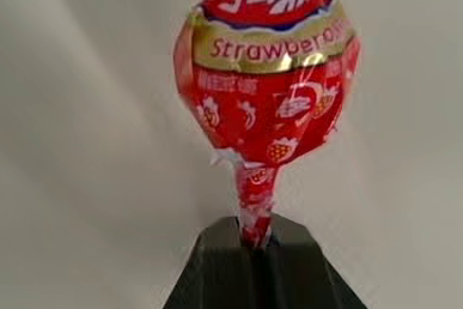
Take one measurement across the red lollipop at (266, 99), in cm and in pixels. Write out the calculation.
Actual size ≈ 2.8 cm
Opposite edges: (176, 40), (327, 139)
Size in pixels = √((327 - 176)² + (139 - 40)²) = 181 px
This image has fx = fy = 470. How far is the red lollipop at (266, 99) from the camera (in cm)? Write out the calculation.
Distance from the camera = focal length × actual size / size in pixels = 470 × 2.8 / 181 = 7.3 cm
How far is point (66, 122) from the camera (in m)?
0.101
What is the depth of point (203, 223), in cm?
10.5
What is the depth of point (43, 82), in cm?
10.0
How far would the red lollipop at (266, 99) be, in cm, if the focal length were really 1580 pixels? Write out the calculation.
Distance from the camera = focal length × actual size / size in pixels = 1580 × 2.8 / 181 = 24.4 cm
